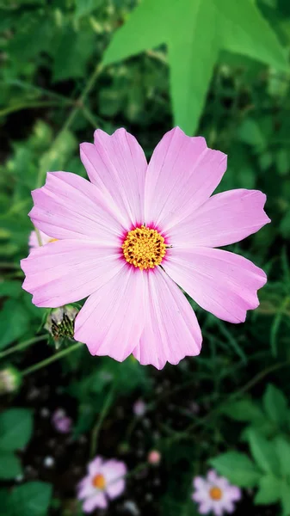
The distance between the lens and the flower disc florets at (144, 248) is 9.4 inches.
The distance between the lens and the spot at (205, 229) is 9.2 inches.
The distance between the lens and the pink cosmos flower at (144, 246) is 9.4 inches.
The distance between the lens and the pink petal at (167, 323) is 9.3 inches.
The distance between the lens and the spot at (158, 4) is 11.0 inches.
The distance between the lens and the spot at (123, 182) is 9.0 inches.
